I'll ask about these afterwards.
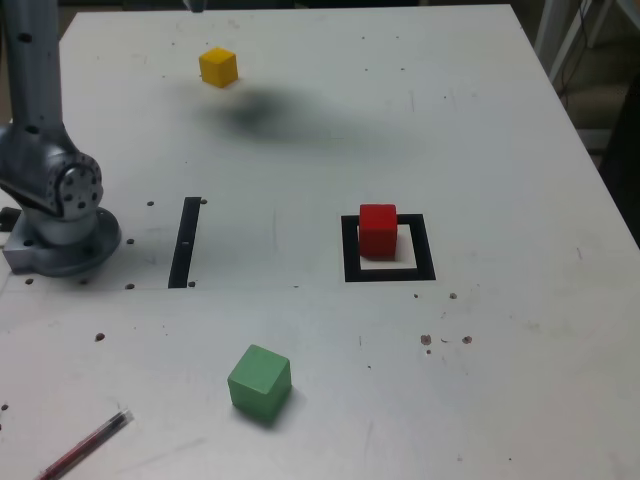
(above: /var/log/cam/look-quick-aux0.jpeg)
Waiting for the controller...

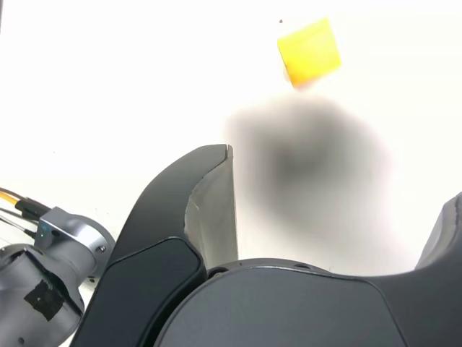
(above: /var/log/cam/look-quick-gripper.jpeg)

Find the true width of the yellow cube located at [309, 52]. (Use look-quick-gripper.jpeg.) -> 44 millimeters
